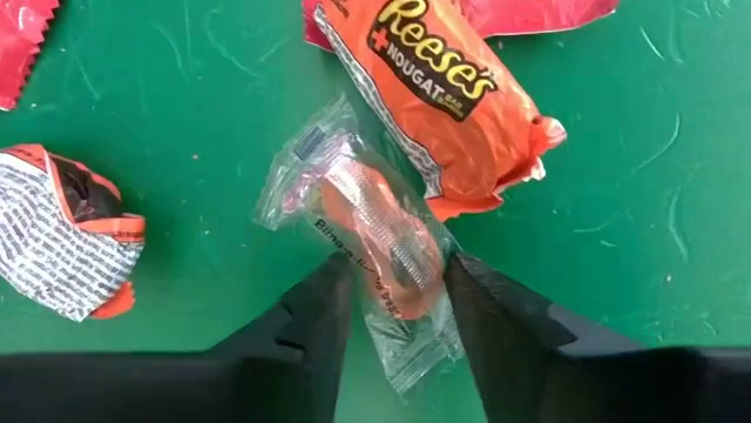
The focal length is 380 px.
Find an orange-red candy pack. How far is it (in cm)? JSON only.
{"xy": [447, 98], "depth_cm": 8.6}
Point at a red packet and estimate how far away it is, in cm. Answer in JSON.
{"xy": [21, 40], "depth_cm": 12.1}
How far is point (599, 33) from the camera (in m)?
0.104
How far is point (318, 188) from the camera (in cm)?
9.9
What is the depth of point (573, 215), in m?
0.105
